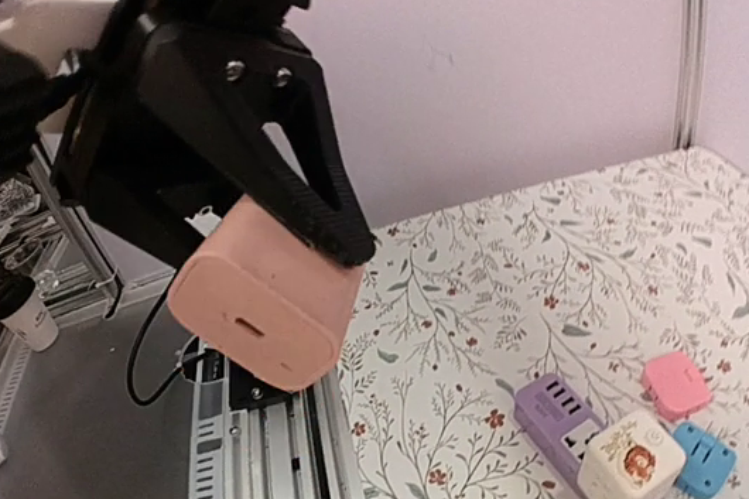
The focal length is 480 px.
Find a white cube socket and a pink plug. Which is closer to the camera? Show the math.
White cube socket: at (632, 465), depth ≈ 27.3 cm
Pink plug: at (269, 310), depth ≈ 10.5 cm
Compare the depths: 10.5 < 27.3
Answer: pink plug
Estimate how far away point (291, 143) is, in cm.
14.2
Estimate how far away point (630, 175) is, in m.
0.660
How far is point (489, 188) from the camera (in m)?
0.738
